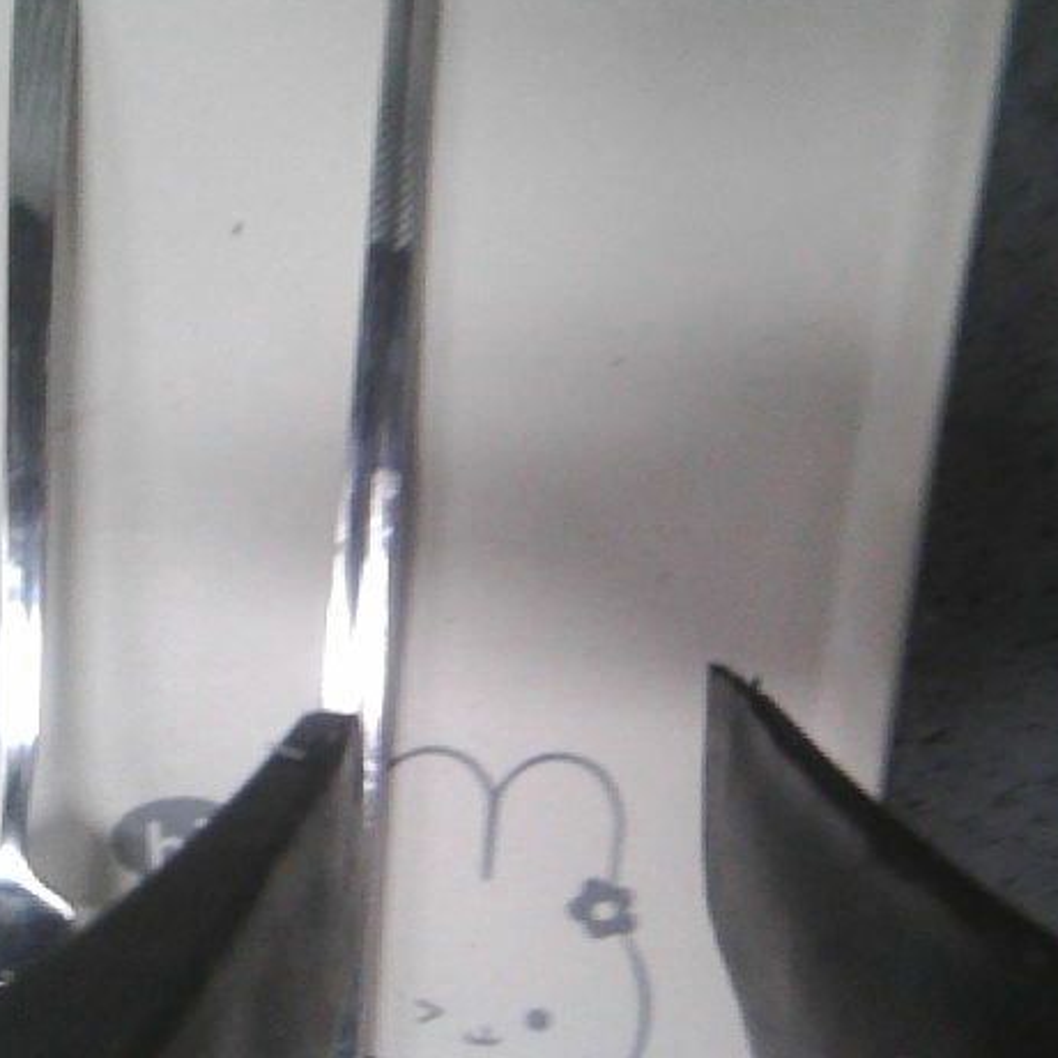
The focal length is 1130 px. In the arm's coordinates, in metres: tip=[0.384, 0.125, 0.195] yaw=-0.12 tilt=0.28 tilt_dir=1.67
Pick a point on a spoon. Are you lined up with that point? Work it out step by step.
Spoon: pixel (3, 918)
Going straight down, the gripper lands at: (570, 628)
Error right in the image ~ -0.092 m
Error up in the image ~ -0.044 m
Image right, in the arm's axes = (cos(yaw), sin(yaw)) = (cos(-0.12), sin(-0.12)) = (0.993, -0.120)
Image up, in the arm's axes = (-sin(yaw), cos(yaw)) = (0.120, 0.993)
Move = error right * image right + error up * image up = -0.092 * (0.993, -0.120) + (-0.044) * (0.120, 0.993) = (-0.097, -0.033) m
Target = tip + move = (0.384, 0.125) + (-0.097, -0.033) = (0.287, 0.092) m
Distance to move = sqrt((-0.097)**2 + (-0.033)**2) = 0.102 m
Lined up (within 0.02 m)? 0.102 >= 0.02, so no
